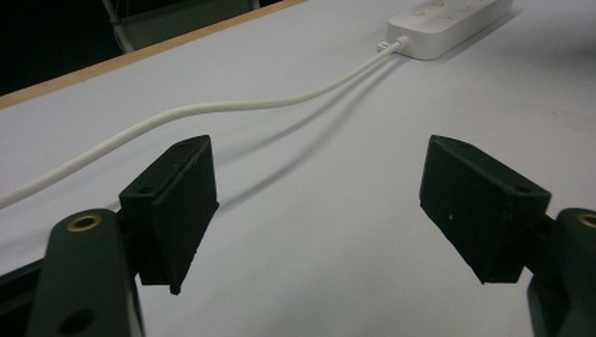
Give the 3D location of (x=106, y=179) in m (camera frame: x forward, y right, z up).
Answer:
(0.250, -0.158, -0.008)

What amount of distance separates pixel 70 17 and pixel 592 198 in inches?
59.28

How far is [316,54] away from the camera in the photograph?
383 millimetres

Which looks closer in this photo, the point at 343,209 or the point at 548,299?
the point at 548,299

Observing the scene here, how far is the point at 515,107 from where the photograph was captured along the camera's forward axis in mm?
270

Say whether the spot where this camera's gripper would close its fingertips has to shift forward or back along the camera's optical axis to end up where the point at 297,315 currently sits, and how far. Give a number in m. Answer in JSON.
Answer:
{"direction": "forward", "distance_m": 0.052}

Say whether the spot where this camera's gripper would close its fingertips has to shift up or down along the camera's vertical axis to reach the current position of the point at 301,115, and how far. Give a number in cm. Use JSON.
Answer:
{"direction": "up", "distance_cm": 4.5}

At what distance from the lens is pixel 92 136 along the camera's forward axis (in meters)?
0.298

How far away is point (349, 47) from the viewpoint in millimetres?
390

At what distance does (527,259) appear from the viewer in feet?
0.248

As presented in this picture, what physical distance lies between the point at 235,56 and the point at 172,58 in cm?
9.2

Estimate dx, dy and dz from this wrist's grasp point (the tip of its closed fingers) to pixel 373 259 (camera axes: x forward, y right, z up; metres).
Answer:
(0.071, 0.039, -0.058)

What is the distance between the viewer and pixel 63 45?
119.0cm

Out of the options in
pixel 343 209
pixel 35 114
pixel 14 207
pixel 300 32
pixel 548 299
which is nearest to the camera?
pixel 548 299

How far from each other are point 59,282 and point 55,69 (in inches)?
63.15

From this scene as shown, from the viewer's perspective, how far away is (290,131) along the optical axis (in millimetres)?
275

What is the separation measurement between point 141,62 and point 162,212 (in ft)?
1.396

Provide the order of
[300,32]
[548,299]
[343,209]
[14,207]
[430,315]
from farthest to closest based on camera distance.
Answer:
1. [300,32]
2. [14,207]
3. [343,209]
4. [430,315]
5. [548,299]

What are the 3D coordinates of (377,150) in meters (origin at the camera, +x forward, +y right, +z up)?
(0.246, 0.064, 0.014)

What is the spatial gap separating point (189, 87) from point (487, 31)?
1.241 ft

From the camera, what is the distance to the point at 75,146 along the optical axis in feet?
0.942

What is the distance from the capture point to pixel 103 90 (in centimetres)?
36.7

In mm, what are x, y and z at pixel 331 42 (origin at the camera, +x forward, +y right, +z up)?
(405, 44, 168)

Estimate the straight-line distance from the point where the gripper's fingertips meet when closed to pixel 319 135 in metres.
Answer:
0.161

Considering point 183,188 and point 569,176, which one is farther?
point 569,176

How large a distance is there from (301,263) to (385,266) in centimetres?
4.9

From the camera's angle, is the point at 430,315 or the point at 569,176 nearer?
the point at 430,315
